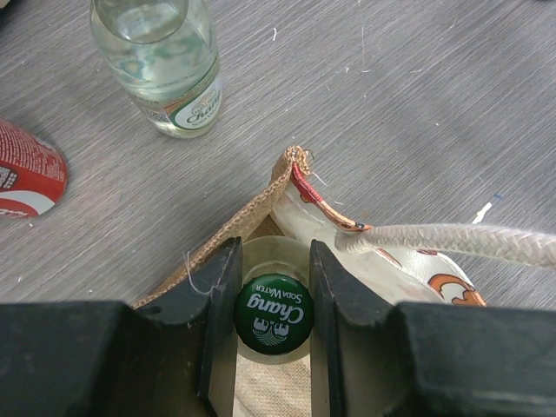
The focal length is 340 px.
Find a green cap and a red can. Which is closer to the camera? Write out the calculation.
Green cap: at (273, 312), depth ~ 11.2 cm
Red can: at (33, 171), depth ~ 22.2 cm
Compare the depths: 11.2 < 22.2
Closer: green cap
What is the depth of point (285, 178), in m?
0.136
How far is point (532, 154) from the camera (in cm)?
31.6
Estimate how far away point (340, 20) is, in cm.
31.2
